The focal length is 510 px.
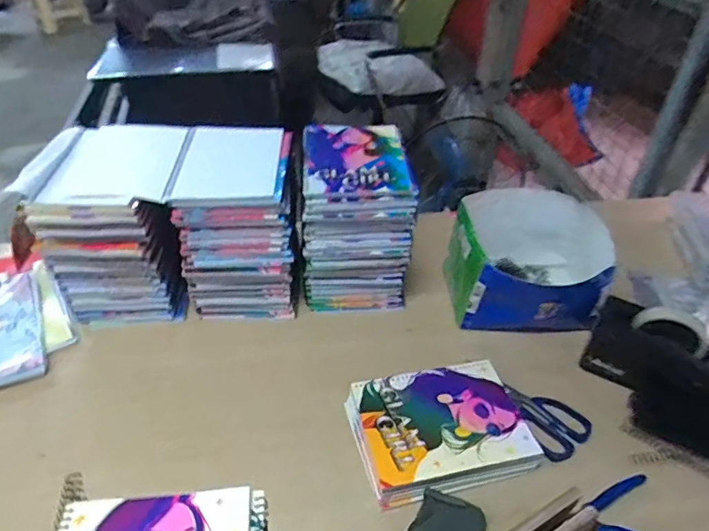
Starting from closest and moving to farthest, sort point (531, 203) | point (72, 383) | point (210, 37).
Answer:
point (72, 383) → point (531, 203) → point (210, 37)

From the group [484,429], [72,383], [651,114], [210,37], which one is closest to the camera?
[484,429]

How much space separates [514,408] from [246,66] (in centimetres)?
219.3

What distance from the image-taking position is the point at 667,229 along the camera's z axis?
1107 mm

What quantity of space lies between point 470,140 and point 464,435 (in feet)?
4.982

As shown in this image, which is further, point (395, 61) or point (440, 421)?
point (395, 61)

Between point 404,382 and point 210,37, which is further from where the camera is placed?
point 210,37

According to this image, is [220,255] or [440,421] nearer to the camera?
[440,421]

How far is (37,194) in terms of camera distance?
26.11 inches

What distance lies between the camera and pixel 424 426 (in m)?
0.648

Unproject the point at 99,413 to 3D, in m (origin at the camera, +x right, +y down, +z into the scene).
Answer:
(-0.362, 0.210, 0.704)

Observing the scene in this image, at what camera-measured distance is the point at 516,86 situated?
6.729 ft

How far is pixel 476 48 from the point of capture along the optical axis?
256.7 centimetres

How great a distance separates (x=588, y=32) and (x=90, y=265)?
1.589 metres

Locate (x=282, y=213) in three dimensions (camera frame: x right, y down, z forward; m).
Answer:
(-0.102, -0.074, 0.717)

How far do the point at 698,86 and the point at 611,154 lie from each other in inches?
18.42

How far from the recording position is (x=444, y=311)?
86.4 cm

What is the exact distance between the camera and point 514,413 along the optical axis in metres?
0.684

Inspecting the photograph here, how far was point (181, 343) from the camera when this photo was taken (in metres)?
0.816

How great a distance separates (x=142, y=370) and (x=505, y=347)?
1.869ft

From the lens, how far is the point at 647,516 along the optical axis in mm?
631

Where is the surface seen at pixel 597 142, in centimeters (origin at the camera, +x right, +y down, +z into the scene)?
(75.4, -38.5, 163.2)

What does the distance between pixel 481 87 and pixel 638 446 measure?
1952 mm
